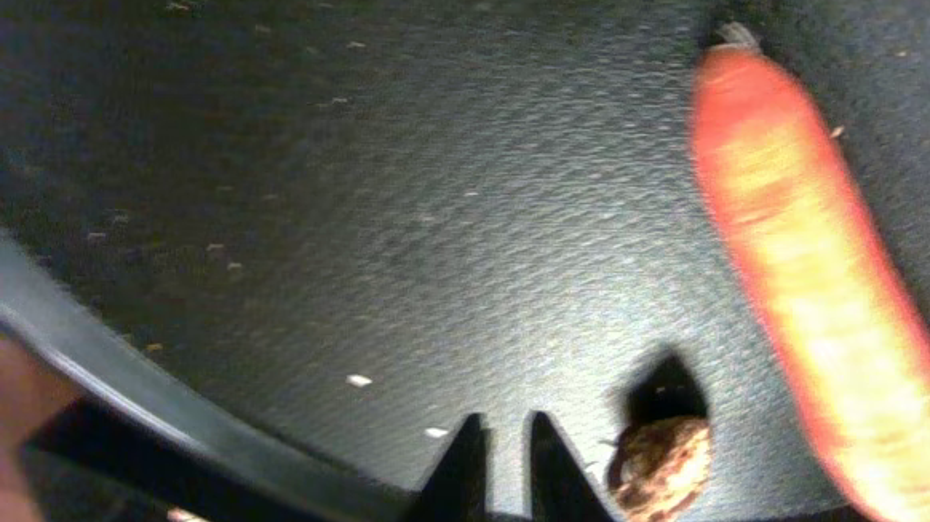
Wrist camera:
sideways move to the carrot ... Right: 8.7 centimeters.
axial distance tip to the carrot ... 1.3 centimeters.
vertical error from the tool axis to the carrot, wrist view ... Down: 1.5 centimeters.
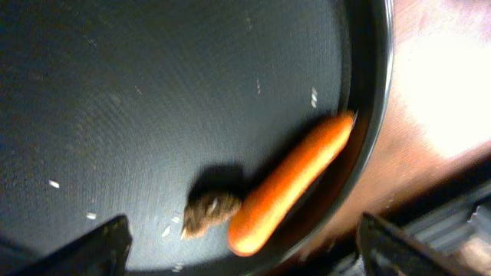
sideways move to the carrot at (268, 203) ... Right: 1.8 centimeters.
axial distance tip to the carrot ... 7.4 centimeters.
